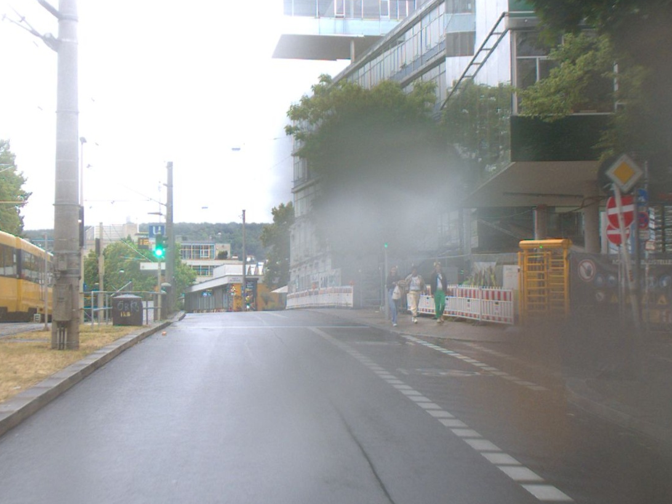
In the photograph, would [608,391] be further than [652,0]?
Yes

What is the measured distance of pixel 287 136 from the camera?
166 ft

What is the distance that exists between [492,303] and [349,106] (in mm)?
20831

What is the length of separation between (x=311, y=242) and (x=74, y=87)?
44.3 m

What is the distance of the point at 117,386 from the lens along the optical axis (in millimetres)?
12933

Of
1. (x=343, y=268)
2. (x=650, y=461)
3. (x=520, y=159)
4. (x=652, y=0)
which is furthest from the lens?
(x=343, y=268)

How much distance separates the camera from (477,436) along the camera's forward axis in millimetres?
9672

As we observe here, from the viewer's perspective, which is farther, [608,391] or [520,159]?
[520,159]

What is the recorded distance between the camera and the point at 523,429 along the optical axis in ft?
33.5

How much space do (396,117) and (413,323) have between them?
20.0 m

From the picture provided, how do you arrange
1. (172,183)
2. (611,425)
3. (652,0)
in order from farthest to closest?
(172,183) → (611,425) → (652,0)

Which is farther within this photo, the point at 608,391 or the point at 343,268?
the point at 343,268

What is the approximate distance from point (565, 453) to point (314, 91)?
4270 cm

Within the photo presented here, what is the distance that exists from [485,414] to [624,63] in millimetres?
4035

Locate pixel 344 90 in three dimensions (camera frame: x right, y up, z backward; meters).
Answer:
(0.40, 7.29, -47.34)

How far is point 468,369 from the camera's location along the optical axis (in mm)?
16990

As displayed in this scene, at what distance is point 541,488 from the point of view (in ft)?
24.2

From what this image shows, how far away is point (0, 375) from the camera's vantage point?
1265cm

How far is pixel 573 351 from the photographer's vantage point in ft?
68.7

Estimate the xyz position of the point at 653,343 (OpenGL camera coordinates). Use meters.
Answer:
(7.28, -1.99, -23.24)

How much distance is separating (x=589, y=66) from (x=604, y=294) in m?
5.59

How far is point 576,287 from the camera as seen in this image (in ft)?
85.9

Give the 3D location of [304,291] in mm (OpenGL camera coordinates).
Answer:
(-2029, -2414, -63794)
